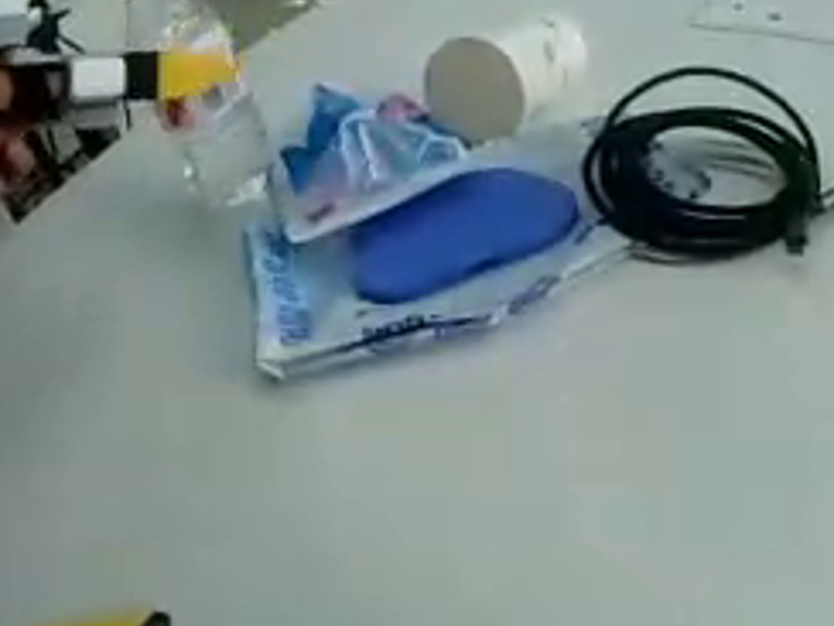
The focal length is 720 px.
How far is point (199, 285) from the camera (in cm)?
37.4
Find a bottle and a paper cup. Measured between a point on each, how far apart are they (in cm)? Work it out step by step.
Bottle: pixel (220, 131), depth ≈ 39.6 cm
Paper cup: pixel (487, 87), depth ≈ 37.8 cm
Gap across the image ≈ 16.2 cm
Depth gap = 39.6 - 37.8 = 1.8 cm
Total distance = √(gap across the image² + depth gap²) = √(16.2² + 1.8²) = 16.3 cm
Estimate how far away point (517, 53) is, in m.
0.367
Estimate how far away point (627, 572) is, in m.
0.209
